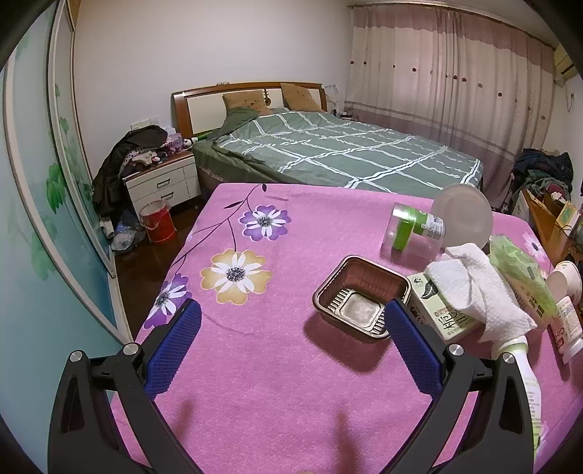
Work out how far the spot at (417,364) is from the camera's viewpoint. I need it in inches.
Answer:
2.7in.
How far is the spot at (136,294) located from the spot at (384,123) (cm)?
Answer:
332.4cm.
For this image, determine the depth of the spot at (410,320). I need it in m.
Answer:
0.084m.
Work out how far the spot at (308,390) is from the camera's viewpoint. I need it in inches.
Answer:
5.3in.
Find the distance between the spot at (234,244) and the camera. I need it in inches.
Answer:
10.2in.
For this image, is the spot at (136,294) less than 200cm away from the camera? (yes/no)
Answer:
Yes.
